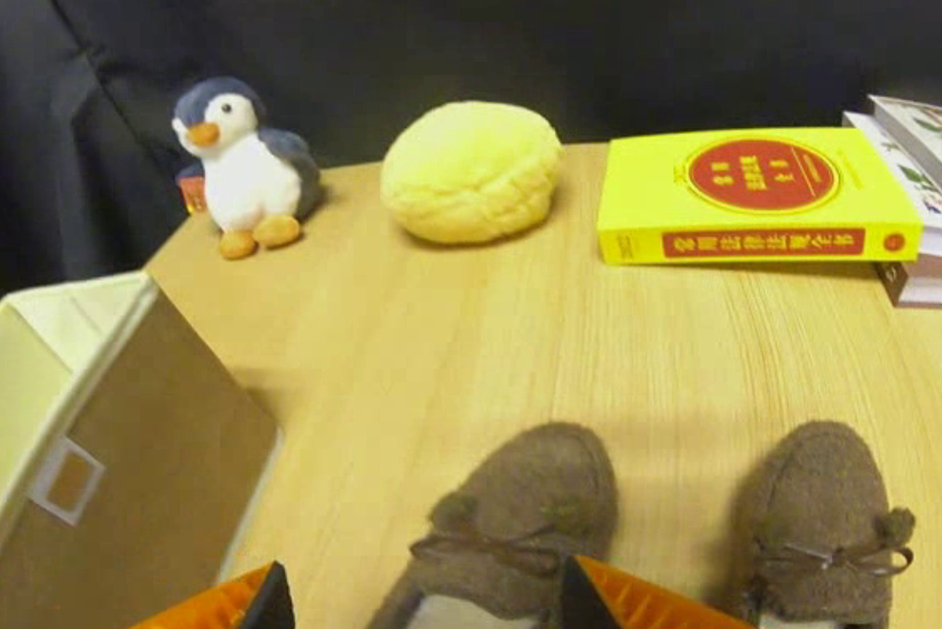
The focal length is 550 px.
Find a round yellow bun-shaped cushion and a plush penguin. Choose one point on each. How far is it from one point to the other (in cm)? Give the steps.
Round yellow bun-shaped cushion: pixel (471, 172), depth ≈ 43.0 cm
Plush penguin: pixel (242, 166), depth ≈ 54.4 cm
Gap in the image plane ≈ 24.6 cm
Depth gap = 54.4 - 43.0 = 11.4 cm
Distance = sqrt(gap in the image plane^2 + depth gap^2) = sqrt(24.6^2 + 11.4^2) = 27.1 cm
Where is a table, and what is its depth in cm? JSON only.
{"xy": [507, 346], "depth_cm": 39.6}
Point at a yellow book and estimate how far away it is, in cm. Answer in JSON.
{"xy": [756, 196], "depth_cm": 35.2}
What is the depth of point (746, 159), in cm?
38.4
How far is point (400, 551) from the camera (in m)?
0.31
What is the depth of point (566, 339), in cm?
38.3
